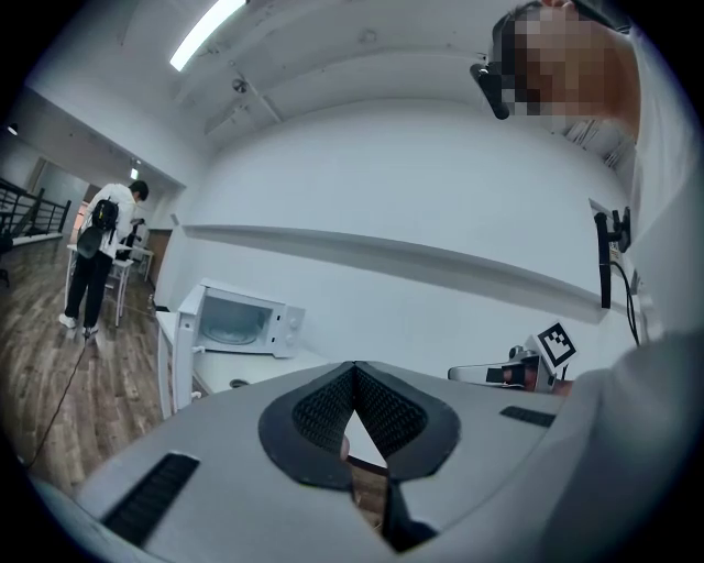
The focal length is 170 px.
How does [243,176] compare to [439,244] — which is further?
[243,176]

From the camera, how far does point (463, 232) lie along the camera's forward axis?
0.738 metres

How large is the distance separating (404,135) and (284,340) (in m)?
1.519

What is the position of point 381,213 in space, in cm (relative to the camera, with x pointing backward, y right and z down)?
(-88.8, 15.5, -37.5)

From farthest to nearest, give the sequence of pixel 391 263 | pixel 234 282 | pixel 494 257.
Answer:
pixel 234 282, pixel 391 263, pixel 494 257

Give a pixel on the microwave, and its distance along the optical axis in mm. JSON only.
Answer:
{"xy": [248, 319], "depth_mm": 694}

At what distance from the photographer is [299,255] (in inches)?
45.90

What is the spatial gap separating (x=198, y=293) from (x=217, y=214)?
5.579ft

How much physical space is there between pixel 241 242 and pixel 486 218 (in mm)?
1933

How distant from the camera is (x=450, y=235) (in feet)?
2.478

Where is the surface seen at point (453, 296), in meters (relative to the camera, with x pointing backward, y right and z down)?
(-0.820, 0.544, 0.086)

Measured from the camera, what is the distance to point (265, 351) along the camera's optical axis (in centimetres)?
64.2

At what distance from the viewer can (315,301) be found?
41.63 inches

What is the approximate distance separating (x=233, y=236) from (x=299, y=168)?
0.979 m

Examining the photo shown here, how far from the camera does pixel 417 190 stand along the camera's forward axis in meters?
0.853

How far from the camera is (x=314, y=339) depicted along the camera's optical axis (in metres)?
1.011

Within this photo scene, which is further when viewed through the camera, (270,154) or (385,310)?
(270,154)

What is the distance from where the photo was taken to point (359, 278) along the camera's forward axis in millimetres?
1000
